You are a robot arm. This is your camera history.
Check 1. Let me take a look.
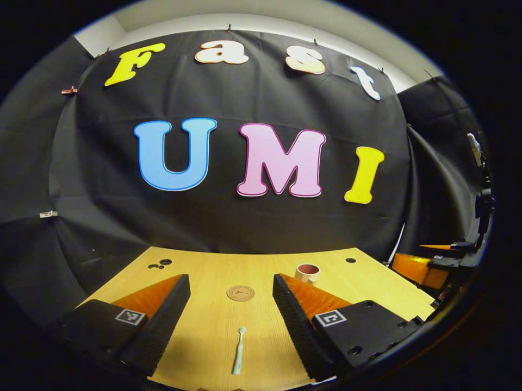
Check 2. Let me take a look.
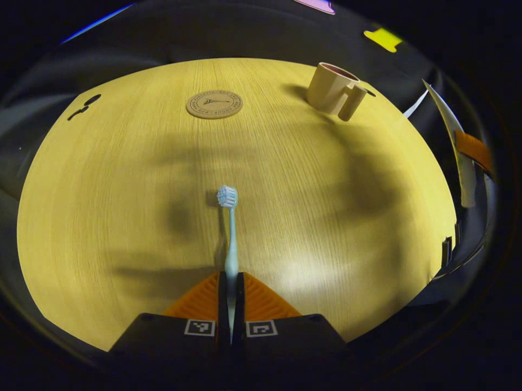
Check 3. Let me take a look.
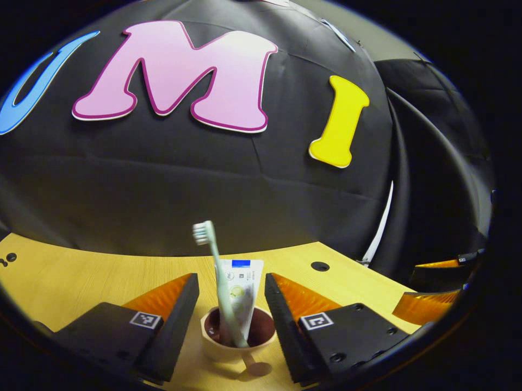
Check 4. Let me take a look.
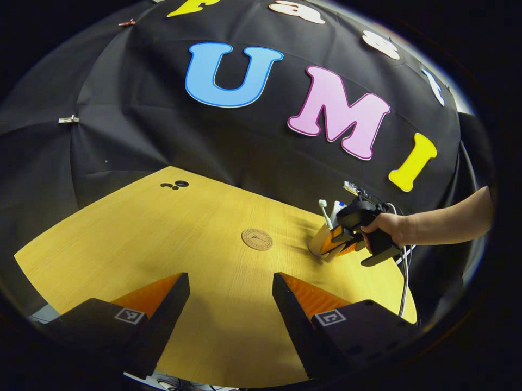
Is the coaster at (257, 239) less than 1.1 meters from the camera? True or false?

True

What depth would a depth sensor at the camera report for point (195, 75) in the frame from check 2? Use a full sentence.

From where the picture was taken, point (195, 75) in the frame from check 2 is about 0.270 meters away.

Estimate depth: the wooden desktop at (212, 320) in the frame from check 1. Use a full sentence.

From the lens, the wooden desktop at (212, 320) in the frame from check 1 is about 0.323 meters away.

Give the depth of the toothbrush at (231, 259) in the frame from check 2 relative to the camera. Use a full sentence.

In camera coordinates, the toothbrush at (231, 259) in the frame from check 2 has a depth of 0.134 meters.

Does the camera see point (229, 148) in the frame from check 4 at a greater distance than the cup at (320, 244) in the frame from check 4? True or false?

True

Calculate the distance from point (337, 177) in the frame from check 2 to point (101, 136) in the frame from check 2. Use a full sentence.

The Euclidean distance from point (337, 177) in the frame from check 2 to point (101, 136) in the frame from check 2 measures 0.357 meters.

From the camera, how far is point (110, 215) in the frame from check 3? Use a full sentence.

Point (110, 215) in the frame from check 3 lies at roughly 0.235 meters from the camera.

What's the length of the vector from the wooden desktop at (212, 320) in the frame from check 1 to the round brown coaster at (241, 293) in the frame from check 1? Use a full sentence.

The distance of the wooden desktop at (212, 320) in the frame from check 1 from the round brown coaster at (241, 293) in the frame from check 1 is about 0.157 meters.

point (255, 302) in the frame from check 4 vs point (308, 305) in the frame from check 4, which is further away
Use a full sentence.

Of the two, point (255, 302) in the frame from check 4 and point (308, 305) in the frame from check 4, the farther is point (255, 302) in the frame from check 4.

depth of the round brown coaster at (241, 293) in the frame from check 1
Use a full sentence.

The distance between the lens and the round brown coaster at (241, 293) in the frame from check 1 is 0.469 meters.

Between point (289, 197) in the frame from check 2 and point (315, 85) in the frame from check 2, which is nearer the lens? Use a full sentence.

Checking point (315, 85) in the frame from check 2 against point (289, 197) in the frame from check 2, the one with less depth is point (289, 197) in the frame from check 2.

